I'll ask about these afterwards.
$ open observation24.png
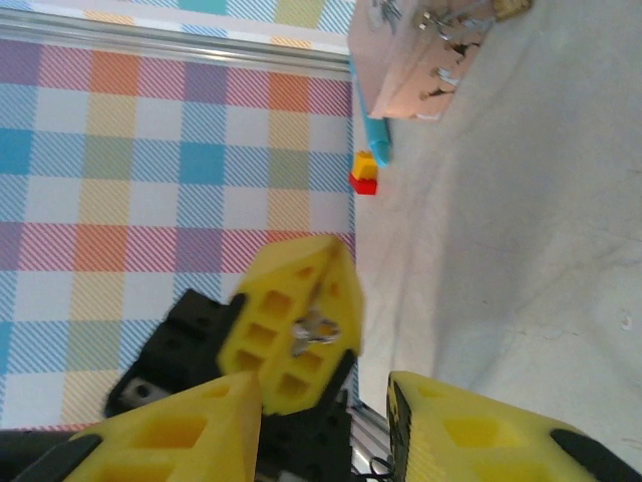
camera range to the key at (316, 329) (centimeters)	13.8
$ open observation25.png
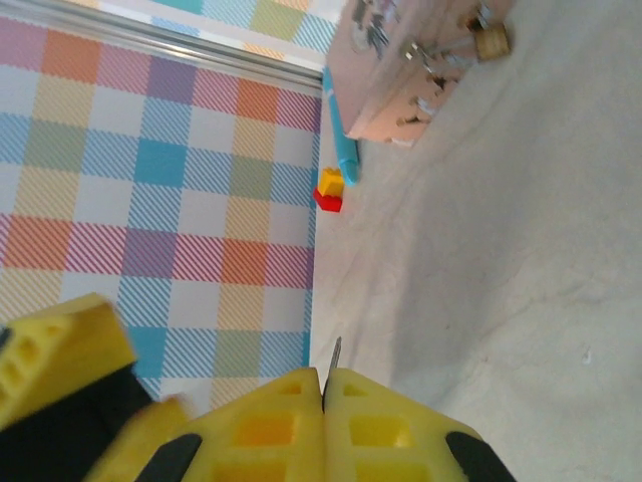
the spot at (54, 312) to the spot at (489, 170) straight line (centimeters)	34.3
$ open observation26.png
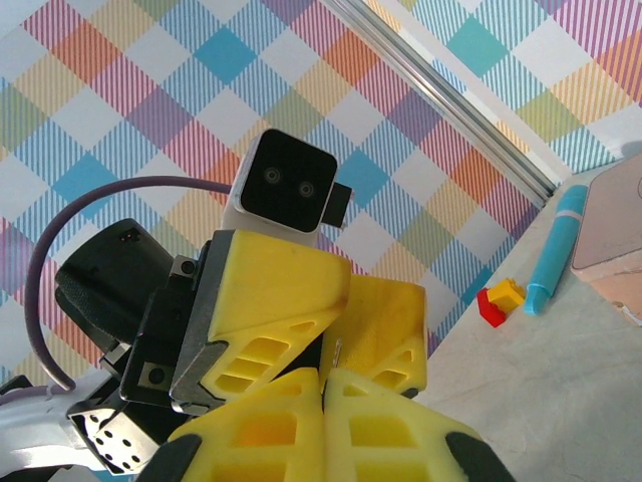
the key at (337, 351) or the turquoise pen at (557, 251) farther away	turquoise pen
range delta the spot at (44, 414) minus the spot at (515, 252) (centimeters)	-41.3
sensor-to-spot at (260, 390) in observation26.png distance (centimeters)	7.9
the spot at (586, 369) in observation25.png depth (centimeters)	25.6
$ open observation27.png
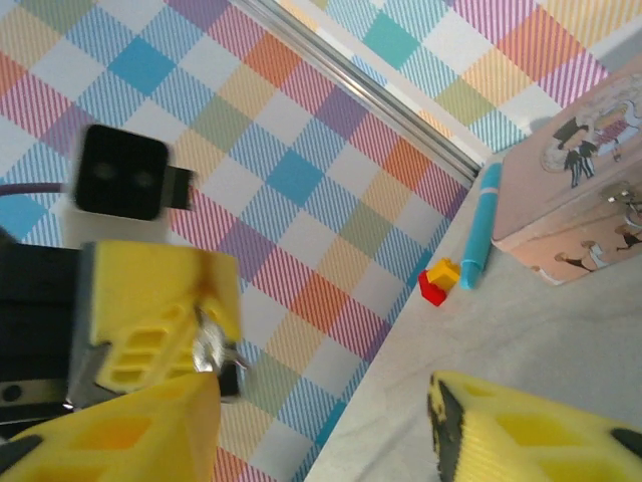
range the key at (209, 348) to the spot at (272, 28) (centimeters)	81.6
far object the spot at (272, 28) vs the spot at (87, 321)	spot at (272, 28)
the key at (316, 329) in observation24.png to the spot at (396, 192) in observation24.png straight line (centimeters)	46.4
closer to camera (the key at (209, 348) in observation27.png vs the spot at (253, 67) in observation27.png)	key at (209, 348) in observation27.png
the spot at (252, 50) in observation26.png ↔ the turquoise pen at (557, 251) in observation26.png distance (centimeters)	63.9
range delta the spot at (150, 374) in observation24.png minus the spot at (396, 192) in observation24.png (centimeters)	-40.9
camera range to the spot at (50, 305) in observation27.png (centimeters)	15.8
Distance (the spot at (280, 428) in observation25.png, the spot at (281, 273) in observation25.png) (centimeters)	73.2
